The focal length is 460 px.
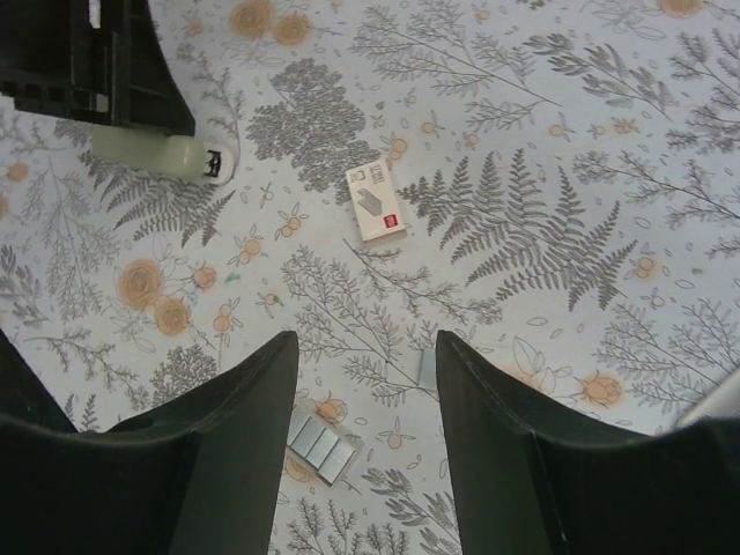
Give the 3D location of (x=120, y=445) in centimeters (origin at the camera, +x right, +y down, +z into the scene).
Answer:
(-2.5, 1.6, 4.4)

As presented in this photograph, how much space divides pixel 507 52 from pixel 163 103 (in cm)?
24.2

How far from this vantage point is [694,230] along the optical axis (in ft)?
0.918

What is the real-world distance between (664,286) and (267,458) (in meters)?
0.272

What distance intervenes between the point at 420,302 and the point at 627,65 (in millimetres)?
214

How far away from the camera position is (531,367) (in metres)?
0.286

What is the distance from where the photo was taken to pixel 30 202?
1.294 feet

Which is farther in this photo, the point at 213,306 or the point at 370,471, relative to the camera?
the point at 213,306

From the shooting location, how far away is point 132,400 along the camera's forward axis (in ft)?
1.118

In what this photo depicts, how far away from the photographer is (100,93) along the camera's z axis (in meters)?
0.250

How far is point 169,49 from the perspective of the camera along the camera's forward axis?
39.1 centimetres

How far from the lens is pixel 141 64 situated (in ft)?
0.909

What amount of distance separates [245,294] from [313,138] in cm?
12.9

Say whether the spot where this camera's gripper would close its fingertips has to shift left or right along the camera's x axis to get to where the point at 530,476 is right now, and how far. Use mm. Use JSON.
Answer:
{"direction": "right", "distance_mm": 23}

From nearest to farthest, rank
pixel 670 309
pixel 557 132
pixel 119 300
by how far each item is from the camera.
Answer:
1. pixel 670 309
2. pixel 557 132
3. pixel 119 300

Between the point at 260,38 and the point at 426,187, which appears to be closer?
the point at 426,187

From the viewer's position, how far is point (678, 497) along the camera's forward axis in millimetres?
38

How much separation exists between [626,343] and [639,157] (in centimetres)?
12.2

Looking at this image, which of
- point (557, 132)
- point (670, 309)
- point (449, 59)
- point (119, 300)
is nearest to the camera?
point (670, 309)

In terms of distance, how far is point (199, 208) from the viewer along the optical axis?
0.357m

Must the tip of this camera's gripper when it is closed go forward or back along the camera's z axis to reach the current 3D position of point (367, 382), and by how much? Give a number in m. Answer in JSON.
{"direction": "forward", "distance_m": 0.157}

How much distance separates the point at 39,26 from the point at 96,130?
0.401 feet

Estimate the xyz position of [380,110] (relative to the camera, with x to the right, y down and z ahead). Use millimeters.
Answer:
(8, -129, 339)

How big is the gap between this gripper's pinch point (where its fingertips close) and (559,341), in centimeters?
18.3

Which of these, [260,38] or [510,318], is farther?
[260,38]

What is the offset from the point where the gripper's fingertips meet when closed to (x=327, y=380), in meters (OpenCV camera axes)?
(-0.028, 0.048, 0.163)

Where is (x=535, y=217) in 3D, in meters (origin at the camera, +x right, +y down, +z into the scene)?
(0.110, -0.043, 0.301)
